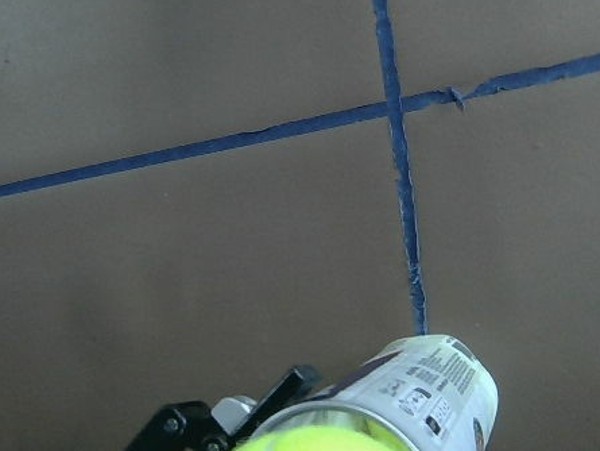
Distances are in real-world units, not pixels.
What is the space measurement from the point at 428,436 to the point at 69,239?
0.369 meters

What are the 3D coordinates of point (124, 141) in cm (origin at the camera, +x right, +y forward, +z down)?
(-13.8, 48.4, -6.6)

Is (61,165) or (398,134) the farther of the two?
(61,165)

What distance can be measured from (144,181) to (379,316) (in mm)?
206

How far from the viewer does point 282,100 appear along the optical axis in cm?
44.0

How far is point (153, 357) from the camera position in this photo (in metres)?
0.469

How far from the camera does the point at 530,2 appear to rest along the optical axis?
387mm

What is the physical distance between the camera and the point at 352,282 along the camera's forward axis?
0.418 metres

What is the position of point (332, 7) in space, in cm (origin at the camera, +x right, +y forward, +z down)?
(2.2, 43.0, -14.8)

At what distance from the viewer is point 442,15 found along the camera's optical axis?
0.405 meters

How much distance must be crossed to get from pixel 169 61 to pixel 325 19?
12.5 cm

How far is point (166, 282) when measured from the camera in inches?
18.40

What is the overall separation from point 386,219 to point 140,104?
212mm

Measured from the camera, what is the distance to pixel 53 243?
50.6 cm

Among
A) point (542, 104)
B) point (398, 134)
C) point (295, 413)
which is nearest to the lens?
point (295, 413)

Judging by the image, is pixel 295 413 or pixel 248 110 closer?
pixel 295 413

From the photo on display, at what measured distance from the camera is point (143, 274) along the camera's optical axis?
1.557 ft

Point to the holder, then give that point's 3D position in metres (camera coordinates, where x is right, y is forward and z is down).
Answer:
[438, 386], at (0.058, 0.263, 0.068)
